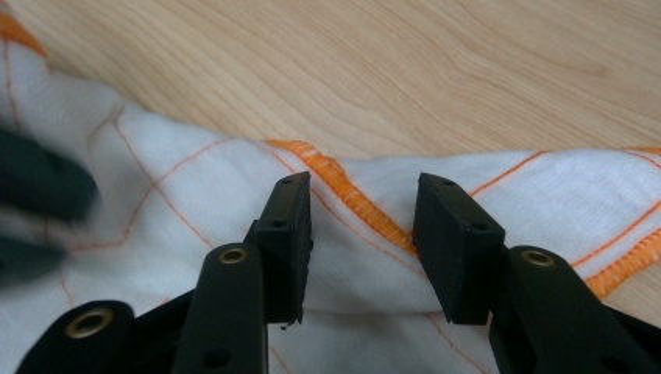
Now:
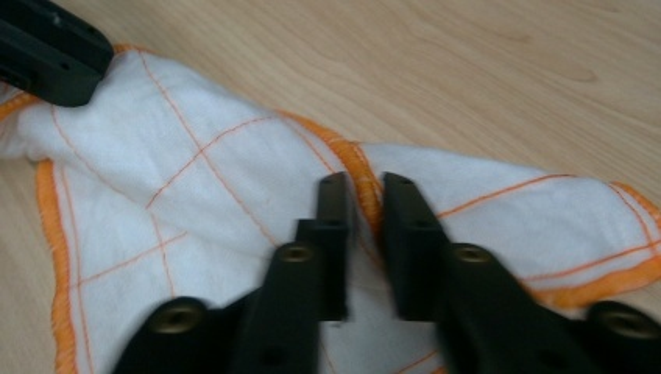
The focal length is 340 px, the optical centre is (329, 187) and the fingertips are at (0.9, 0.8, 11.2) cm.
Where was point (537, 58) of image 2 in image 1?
[622, 98]
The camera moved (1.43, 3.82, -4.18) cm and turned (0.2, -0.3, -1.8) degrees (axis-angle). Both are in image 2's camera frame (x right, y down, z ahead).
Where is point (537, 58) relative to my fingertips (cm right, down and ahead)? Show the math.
In image 1: (622, 98)
Lens distortion: small
With the camera's turn undone = (622, 98) rotated by (-0.2, 0.3, 1.8) degrees = (628, 108)
Shift in x = 628 − 537 = 91 px
Pixels from centre = 628 − 329 = 299 px
Depth = (focal length × move right − pixels from centre × move ahead) ÷ shift = (340 × 1.43 − 299 × (-4.18)) ÷ 91 = (486.2 − (-1249.82)) ÷ 91 = 1736.02 ÷ 91 = 19.1 cm
Right of the camera ≈ 11.8 cm
Down from the camera ≈ -7.4 cm
Offset = (right, down, depth) − fingertips = (11.8, -7.4, 19.1) − (0.9, 0.8, 11.2) = (10.9, -8.2, 7.9) cm
Between the fingers? no
